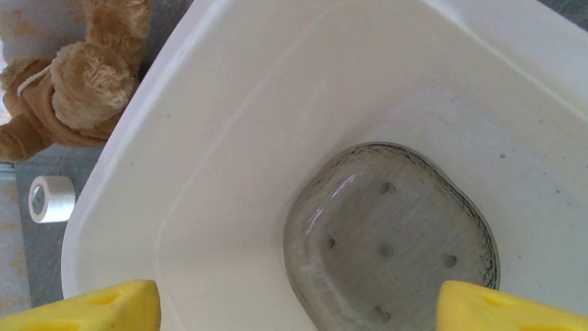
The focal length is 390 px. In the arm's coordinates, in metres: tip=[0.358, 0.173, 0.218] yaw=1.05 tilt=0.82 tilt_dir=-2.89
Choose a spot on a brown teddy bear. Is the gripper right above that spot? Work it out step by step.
Brown teddy bear: at (70, 99)
Spot straight below the gripper: (472, 234)
Gap right in the picture ≈ -0.308 m
Gap up in the picture ≈ 0.109 m
Picture right, in the arm's axes = (cos(yaw), sin(yaw)) = (cos(1.05), sin(1.05)) = (0.498, 0.867)
Picture up, in the arm's axes = (-sin(yaw), cos(yaw)) = (-0.867, 0.498)
Move = gap right × picture right + gap up × picture up = -0.308 × (0.498, 0.867) + 0.109 × (-0.867, 0.498) = (-0.248, -0.213) m
Target = tip + move = (0.358, 0.173) + (-0.248, -0.213) = (0.110, -0.040) m
Distance to move = √((-0.248)² + (-0.213)²) = 0.327 m
Lined up (within 0.02 m)? 0.327 ≥ 0.02, so no
